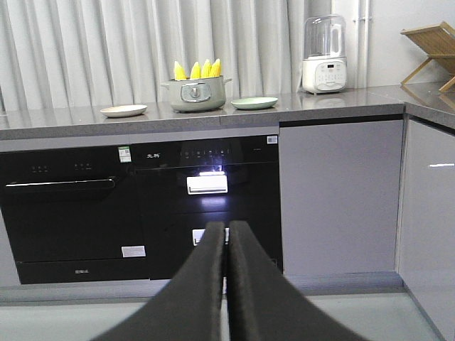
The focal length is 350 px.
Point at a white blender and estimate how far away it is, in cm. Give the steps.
Location: (323, 57)
Edges: (303, 54), (345, 54)
Size in pixels = 345 − 303 = 42 px
Real size ≈ 22.0 cm
Depth = focal length × real size ÷ size in pixels = 350 × 22.0 ÷ 42 = 183.3 cm
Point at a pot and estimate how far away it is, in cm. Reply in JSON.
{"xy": [195, 93], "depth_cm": 139.7}
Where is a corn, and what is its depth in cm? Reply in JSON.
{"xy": [197, 69], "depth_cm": 158.2}
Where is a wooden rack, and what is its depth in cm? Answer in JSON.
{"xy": [429, 43], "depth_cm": 162.5}
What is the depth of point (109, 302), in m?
1.607
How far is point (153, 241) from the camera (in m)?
1.518
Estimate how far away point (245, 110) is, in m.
1.401
